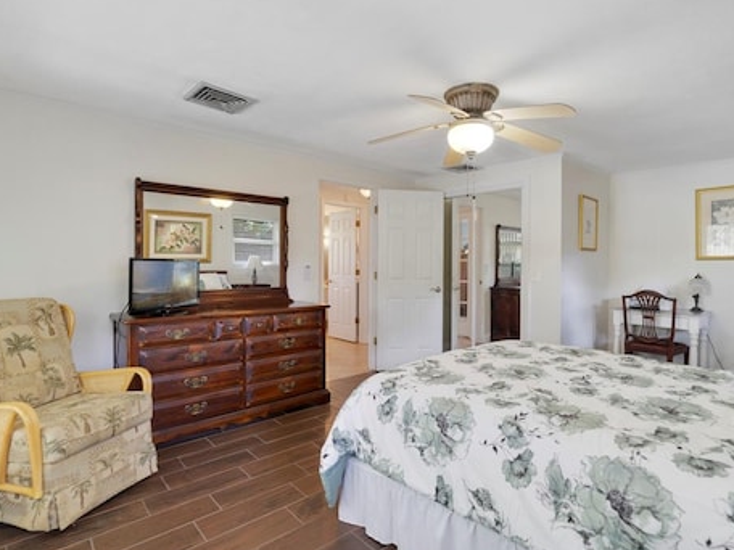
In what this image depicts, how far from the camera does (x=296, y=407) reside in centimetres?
360

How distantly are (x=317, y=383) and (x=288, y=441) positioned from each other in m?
0.76

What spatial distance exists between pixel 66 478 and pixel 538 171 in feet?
13.7

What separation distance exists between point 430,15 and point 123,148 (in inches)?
99.4

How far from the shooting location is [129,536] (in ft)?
6.66

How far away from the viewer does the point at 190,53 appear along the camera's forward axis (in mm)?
2228

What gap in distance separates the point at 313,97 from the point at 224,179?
1.32m

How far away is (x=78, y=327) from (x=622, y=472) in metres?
3.33

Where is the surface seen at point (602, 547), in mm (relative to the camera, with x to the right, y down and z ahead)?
(691, 794, 1169)

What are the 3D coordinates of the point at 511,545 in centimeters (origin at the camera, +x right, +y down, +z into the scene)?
(51, 95, 143)

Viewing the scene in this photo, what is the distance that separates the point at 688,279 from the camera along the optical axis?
4.17 meters

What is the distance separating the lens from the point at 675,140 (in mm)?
3351

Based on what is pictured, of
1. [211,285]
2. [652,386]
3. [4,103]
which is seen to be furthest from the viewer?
[211,285]

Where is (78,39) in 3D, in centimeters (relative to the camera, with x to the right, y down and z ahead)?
(-139, -115, 213)

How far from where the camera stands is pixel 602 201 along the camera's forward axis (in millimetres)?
4578

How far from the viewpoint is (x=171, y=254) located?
344cm

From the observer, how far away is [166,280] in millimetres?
3161

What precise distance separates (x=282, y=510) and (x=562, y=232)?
330cm

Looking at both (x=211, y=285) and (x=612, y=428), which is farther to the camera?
(x=211, y=285)

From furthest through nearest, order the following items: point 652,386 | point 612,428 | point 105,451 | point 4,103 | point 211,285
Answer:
point 211,285, point 4,103, point 105,451, point 652,386, point 612,428

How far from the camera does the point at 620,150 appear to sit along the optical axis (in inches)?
144

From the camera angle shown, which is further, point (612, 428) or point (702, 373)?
point (702, 373)

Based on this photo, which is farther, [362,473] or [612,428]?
[362,473]
